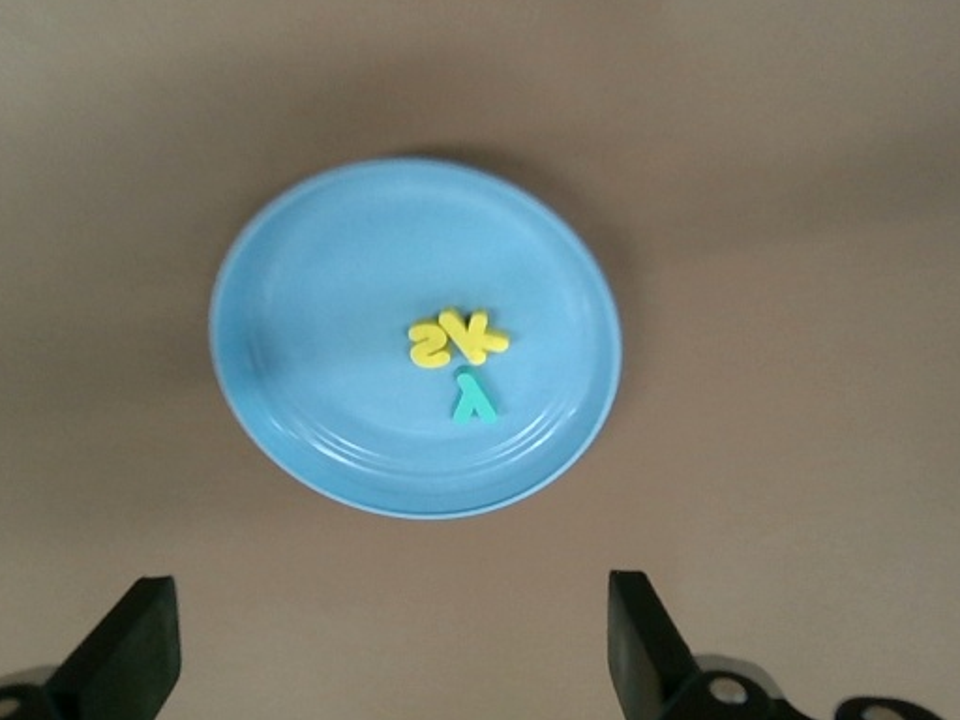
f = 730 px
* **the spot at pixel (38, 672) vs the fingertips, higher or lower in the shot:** lower
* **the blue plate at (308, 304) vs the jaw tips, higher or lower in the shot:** higher
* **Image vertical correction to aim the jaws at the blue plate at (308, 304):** up
